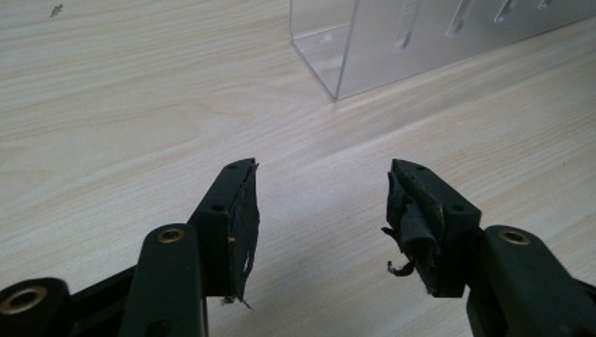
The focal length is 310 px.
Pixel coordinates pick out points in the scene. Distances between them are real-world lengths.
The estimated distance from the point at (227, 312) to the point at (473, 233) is 10.1 centimeters.
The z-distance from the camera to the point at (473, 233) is 7.2 centimeters.
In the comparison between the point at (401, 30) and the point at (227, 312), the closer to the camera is the point at (227, 312).
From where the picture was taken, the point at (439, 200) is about 7.7 centimeters away.
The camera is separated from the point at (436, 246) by 7.5 centimeters.
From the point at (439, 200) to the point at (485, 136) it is 13.5 centimeters.
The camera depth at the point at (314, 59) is 20.9 centimeters.
